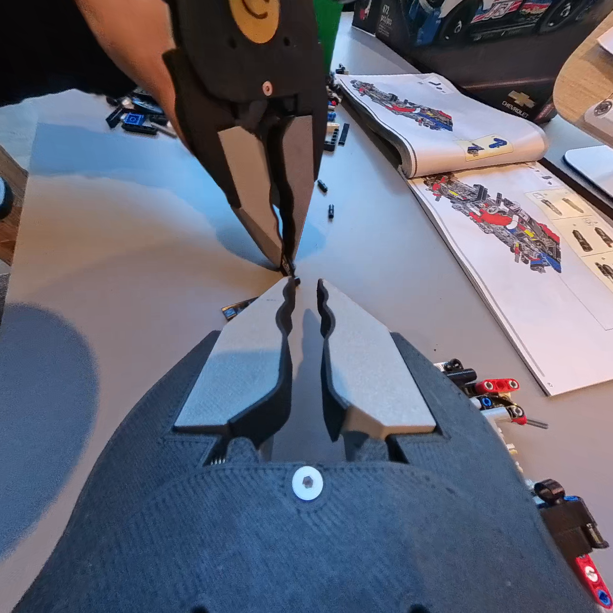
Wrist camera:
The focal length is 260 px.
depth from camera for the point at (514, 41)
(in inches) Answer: 14.3 inches.
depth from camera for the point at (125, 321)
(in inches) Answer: 7.5 inches.
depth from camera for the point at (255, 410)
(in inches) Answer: 2.6 inches.
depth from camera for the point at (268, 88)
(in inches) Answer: 5.4 inches.
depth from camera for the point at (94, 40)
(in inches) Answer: 6.0 inches.
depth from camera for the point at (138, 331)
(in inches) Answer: 7.4 inches.
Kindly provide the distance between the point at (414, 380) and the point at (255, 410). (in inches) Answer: 1.8 inches.
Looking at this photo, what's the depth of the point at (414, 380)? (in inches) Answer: 3.0 inches.
